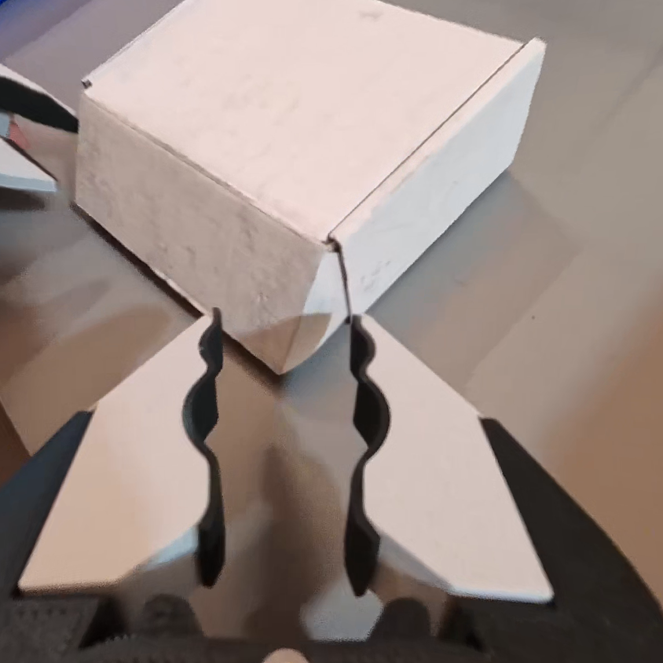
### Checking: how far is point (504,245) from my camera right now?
about 201 mm

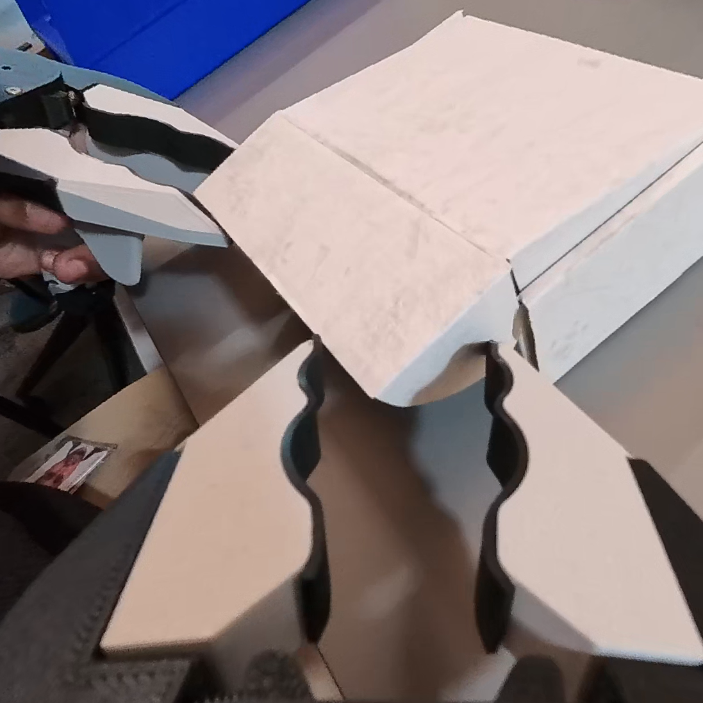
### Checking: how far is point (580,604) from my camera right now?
about 62 mm

